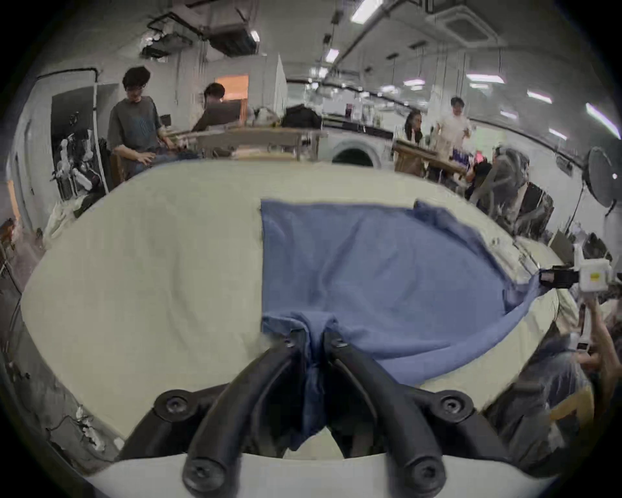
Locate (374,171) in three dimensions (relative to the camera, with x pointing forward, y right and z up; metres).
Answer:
(0.979, 0.368, 0.454)

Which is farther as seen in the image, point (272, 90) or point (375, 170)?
point (272, 90)

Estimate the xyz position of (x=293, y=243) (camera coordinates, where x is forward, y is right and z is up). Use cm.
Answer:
(32.2, -3.0, 1.0)

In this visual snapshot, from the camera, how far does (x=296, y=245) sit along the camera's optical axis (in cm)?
31.9

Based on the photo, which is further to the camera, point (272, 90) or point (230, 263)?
point (272, 90)

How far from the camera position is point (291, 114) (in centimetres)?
103.2

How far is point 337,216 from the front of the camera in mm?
411

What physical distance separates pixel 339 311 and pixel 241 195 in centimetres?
41.2

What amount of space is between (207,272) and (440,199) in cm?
102.6

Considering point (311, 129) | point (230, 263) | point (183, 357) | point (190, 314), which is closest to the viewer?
point (183, 357)

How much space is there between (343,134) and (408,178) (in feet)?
1.862

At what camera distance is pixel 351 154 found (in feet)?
4.265

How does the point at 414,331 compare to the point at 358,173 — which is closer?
the point at 414,331

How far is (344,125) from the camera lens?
1.133 metres

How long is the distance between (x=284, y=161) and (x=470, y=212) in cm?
104.5

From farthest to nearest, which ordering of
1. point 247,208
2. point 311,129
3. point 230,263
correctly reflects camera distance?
point 311,129 → point 247,208 → point 230,263

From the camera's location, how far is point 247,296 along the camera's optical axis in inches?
9.08

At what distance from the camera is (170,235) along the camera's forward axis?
0.302m

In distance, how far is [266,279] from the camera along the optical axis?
25.7 centimetres

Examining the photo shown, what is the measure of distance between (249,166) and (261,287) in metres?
0.721

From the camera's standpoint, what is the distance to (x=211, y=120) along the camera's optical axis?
897 mm

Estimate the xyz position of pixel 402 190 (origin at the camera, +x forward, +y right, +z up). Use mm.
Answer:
(746, 411, 268)

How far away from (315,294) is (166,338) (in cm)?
20.2
